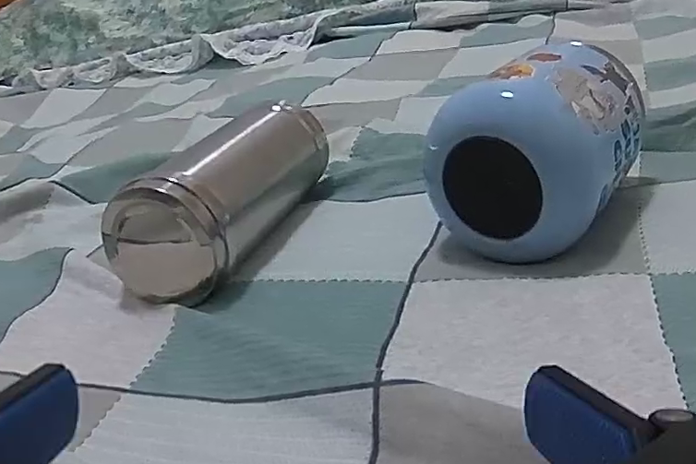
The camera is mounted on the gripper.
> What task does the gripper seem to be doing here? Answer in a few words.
Approaching items to pick up
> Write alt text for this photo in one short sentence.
Two bottles lie on their sides on a checked cloth in front of a gripper.
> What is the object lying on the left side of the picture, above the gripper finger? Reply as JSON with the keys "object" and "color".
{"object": "metal bottle", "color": "silver"}
> Could you tell me how far apart the steel bottle at (210, 203) and the light blue cup at (534, 161) really are?
5.5 inches
> In the real world, how wide is the steel bottle at (210, 203)?
2.5 inches
